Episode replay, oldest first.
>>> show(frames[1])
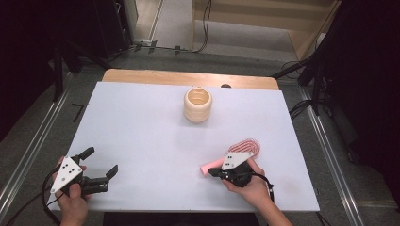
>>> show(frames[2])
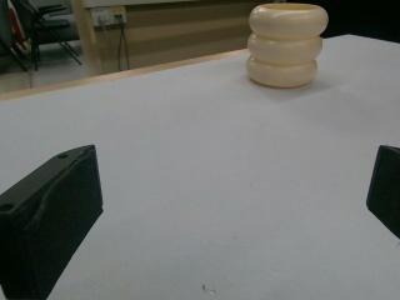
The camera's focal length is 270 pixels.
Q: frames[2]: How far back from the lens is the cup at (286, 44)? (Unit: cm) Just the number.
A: 34.6
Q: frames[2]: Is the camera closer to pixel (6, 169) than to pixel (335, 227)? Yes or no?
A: no
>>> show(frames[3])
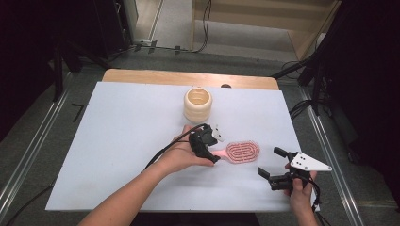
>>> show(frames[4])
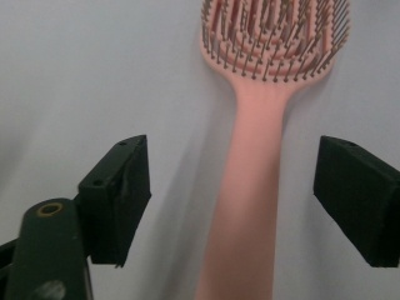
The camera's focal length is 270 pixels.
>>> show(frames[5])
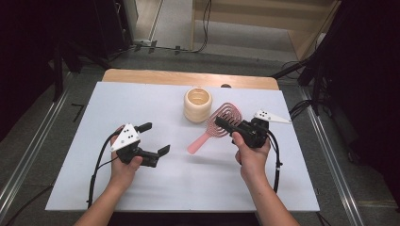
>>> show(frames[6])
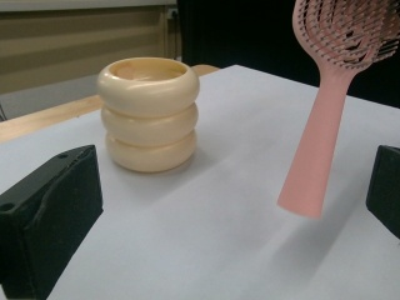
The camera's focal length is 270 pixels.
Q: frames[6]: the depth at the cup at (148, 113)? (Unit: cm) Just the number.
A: 25.0
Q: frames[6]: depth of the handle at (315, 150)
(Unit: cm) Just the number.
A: 18.8
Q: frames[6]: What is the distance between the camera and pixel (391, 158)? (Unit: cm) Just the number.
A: 8.3
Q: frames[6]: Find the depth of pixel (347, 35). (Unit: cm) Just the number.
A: 19.0
